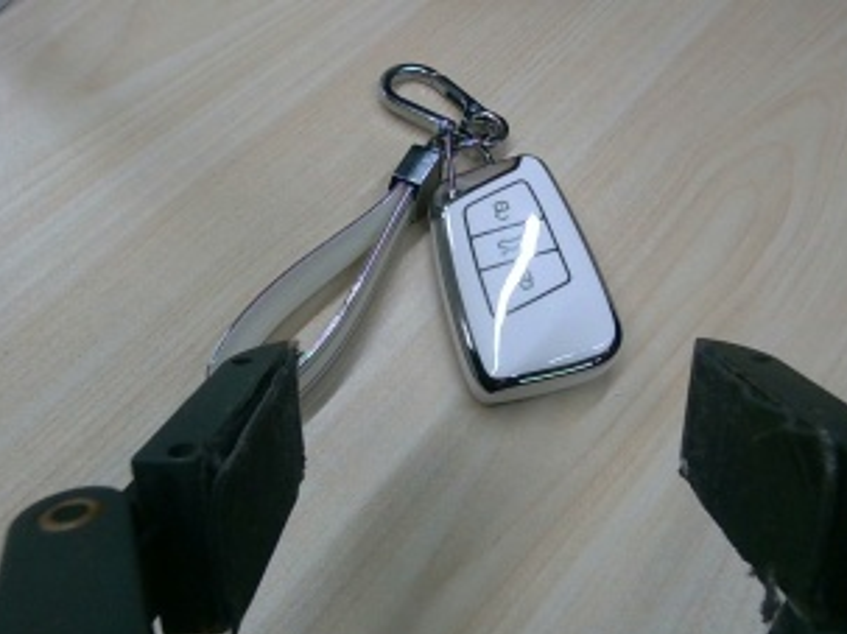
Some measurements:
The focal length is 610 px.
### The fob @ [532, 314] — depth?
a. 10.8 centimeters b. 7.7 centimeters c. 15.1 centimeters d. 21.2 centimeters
c

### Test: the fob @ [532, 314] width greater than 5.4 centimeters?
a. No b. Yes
a

